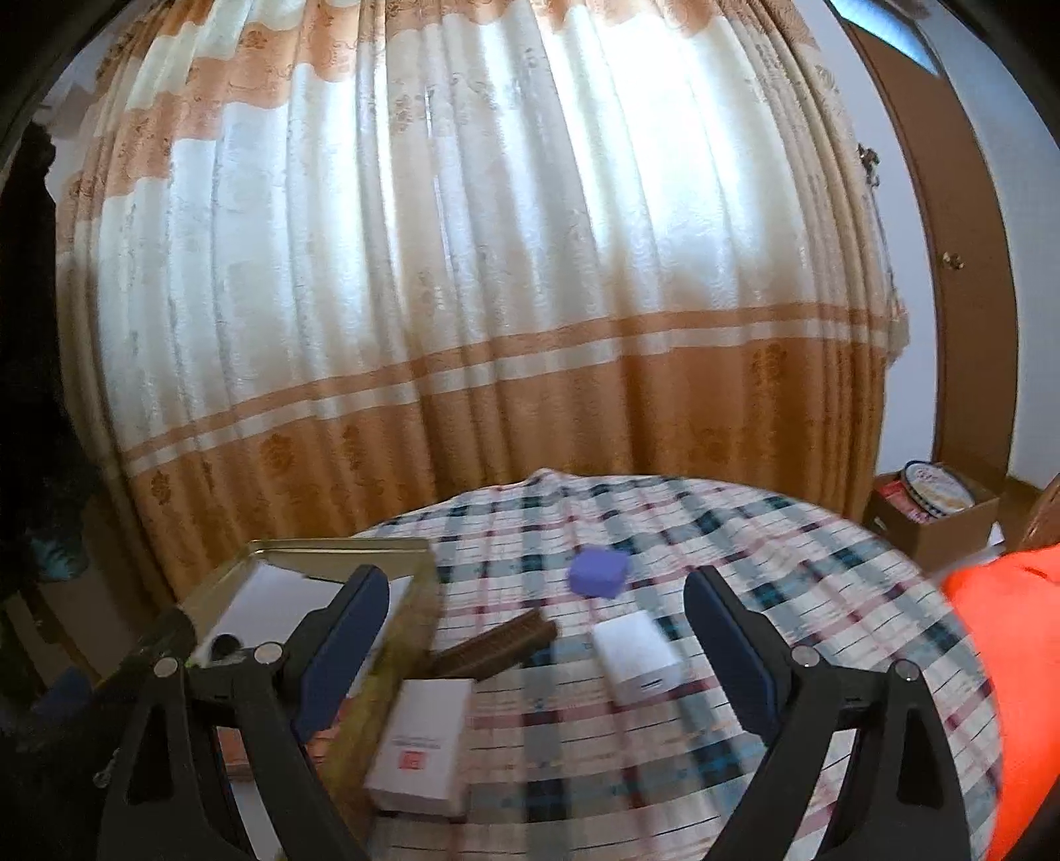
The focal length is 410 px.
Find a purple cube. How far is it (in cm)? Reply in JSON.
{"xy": [598, 571], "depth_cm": 28.8}
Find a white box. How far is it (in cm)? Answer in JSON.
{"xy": [640, 656], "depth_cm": 19.7}
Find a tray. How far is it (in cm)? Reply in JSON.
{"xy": [332, 550], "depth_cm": 32.1}
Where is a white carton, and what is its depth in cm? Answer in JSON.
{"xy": [424, 752], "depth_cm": 14.8}
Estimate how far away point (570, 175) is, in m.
0.494
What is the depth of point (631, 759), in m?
0.153
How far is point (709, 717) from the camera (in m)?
0.165
